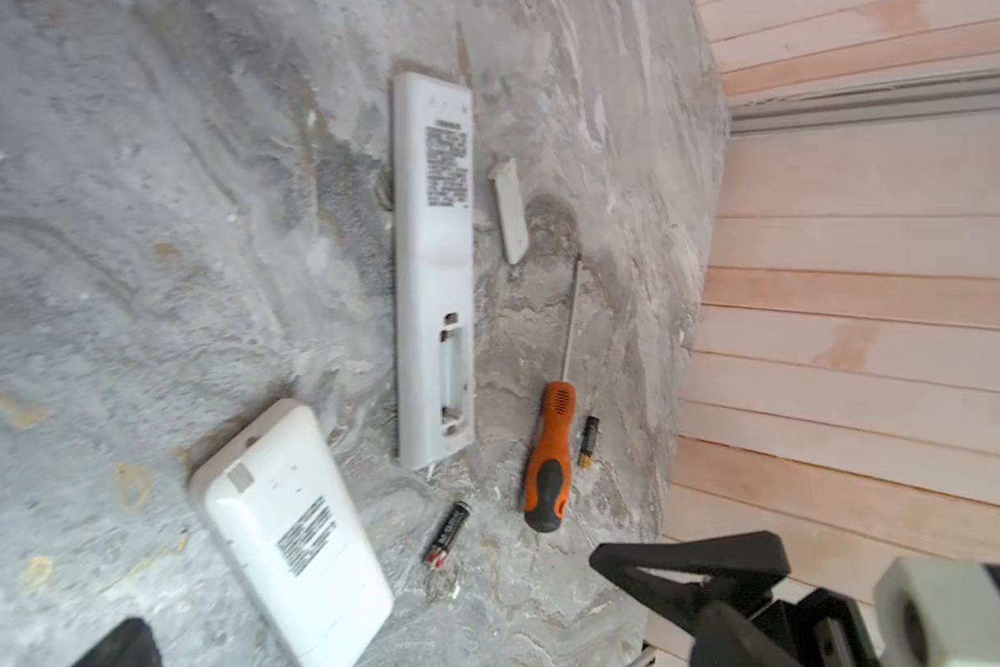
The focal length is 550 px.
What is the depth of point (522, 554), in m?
0.419
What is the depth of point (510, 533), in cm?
40.1
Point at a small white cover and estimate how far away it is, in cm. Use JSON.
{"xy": [511, 211], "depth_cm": 34.2}
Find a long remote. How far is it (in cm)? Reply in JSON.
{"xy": [432, 266], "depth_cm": 26.9}
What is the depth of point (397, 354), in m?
0.281
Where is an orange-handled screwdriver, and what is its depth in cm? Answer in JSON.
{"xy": [548, 455], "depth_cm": 39.8}
